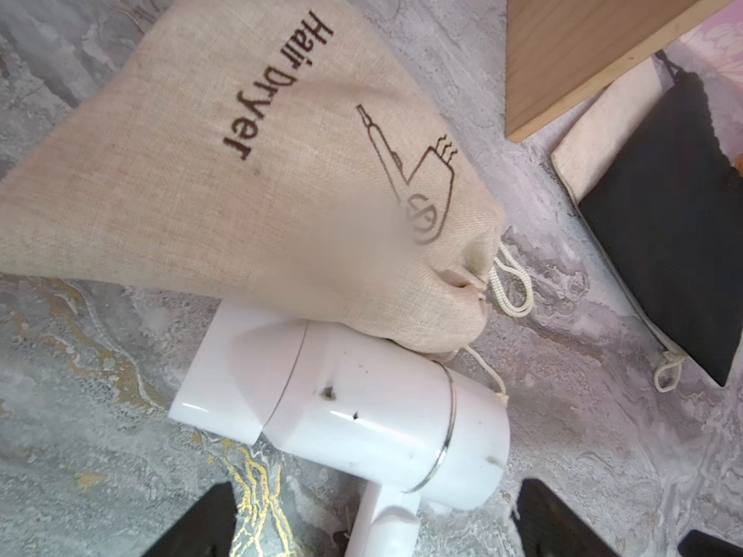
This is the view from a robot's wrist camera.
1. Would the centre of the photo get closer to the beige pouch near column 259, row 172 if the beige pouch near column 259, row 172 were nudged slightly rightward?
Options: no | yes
yes
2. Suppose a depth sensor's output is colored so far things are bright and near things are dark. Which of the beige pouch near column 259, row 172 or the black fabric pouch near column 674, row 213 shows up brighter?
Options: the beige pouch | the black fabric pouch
the black fabric pouch
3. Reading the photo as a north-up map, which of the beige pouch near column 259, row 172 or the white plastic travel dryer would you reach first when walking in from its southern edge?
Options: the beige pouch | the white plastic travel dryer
the white plastic travel dryer
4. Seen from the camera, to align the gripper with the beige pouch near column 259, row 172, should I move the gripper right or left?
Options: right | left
left
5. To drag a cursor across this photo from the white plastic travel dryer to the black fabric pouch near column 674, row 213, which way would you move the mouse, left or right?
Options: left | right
right
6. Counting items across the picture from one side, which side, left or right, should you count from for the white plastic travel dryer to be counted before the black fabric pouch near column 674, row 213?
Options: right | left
left
